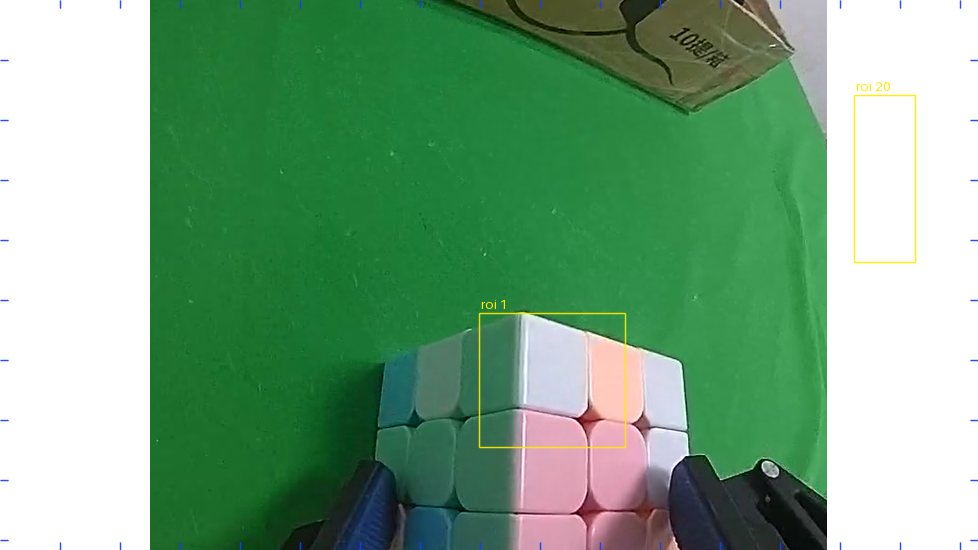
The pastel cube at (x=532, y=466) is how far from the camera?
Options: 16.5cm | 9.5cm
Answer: 9.5cm
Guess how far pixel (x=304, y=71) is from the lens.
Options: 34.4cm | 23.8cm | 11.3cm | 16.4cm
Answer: 16.4cm
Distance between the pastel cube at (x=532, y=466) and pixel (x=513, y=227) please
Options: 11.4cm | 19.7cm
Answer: 11.4cm
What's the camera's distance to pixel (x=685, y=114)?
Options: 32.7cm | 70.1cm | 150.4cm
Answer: 32.7cm
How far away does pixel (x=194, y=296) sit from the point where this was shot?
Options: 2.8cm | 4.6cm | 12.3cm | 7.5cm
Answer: 12.3cm
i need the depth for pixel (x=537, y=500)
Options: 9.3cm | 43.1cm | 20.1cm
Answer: 9.3cm
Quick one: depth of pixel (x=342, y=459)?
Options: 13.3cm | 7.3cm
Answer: 13.3cm
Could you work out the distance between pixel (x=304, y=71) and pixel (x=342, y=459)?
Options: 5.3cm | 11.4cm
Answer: 11.4cm
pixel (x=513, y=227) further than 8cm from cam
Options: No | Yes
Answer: Yes
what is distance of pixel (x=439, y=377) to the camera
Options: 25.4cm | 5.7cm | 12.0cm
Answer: 12.0cm
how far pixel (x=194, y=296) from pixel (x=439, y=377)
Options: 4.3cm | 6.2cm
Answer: 6.2cm
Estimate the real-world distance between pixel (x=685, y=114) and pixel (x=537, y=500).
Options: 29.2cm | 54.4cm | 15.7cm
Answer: 29.2cm
